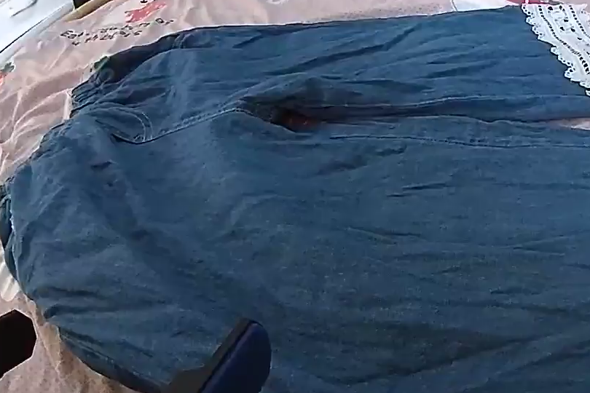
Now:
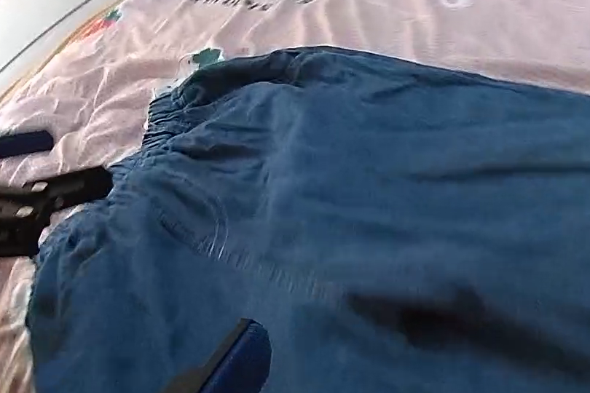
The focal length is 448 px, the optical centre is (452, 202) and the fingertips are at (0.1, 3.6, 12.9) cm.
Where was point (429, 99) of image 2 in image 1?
[272, 42]
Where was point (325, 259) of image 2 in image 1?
[226, 98]
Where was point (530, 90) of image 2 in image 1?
[338, 23]
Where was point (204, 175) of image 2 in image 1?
[129, 107]
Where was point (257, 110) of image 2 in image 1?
[158, 66]
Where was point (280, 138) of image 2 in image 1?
[178, 76]
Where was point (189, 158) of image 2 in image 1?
[115, 103]
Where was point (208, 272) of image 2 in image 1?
[144, 147]
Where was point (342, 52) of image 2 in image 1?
[209, 29]
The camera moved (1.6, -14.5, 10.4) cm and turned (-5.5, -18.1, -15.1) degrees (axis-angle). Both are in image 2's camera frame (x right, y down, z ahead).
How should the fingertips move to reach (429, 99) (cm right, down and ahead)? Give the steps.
Same point in image 1: (272, 42)
Lens distortion: too large to triangulate
Depth by eye ≈ 28.4 cm
Right of the camera ≈ -1.5 cm
Down from the camera ≈ -6.7 cm
Offset = (right, down, depth) - fingertips = (-1.5, -6.7, 28.4) - (0.1, 3.6, 12.9) = (-1.6, -10.3, 15.5) cm
Between the fingers? no
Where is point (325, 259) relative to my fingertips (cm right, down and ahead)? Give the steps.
Same point in image 1: (226, 98)
Lens distortion: too large to triangulate
Depth by eye ≈ 18.1 cm
Right of the camera ≈ -5.3 cm
Down from the camera ≈ 2.4 cm
Offset = (right, down, depth) - fingertips = (-5.3, 2.4, 18.1) - (0.1, 3.6, 12.9) = (-5.4, -1.2, 5.2) cm
Between the fingers? no
